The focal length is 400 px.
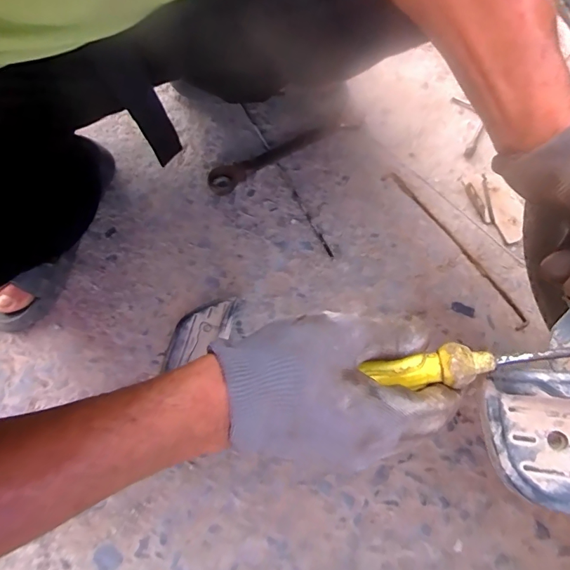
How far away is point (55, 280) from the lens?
524 millimetres

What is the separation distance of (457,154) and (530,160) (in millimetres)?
448

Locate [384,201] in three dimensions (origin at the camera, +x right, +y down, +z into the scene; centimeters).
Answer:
(15.4, -13.0, 61.3)

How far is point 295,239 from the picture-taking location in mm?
589

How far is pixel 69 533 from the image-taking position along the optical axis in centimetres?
45.6

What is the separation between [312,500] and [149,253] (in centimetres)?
39.4

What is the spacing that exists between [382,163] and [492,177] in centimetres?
17.4

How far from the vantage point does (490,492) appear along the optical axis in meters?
0.491

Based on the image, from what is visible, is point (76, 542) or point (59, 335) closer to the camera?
point (76, 542)

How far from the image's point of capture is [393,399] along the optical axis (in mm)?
208

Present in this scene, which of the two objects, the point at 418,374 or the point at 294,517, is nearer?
the point at 418,374

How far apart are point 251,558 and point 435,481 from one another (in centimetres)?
24.1

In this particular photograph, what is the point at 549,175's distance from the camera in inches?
9.59

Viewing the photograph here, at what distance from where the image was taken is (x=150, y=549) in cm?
45.2

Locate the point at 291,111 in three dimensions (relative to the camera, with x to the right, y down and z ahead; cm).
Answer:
(1.1, -28.9, 65.7)

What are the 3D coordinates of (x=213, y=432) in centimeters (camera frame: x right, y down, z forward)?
(-3.8, 7.9, 21.1)

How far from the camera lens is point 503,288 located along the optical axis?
578 millimetres

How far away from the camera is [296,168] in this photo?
625mm

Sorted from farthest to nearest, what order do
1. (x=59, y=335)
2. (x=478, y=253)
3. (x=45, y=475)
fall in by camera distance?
(x=478, y=253) > (x=59, y=335) > (x=45, y=475)

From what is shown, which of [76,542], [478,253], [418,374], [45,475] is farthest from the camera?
[478,253]

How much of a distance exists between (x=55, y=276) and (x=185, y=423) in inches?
16.55

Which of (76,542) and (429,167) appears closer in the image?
(76,542)

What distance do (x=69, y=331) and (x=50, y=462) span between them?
15.52 inches
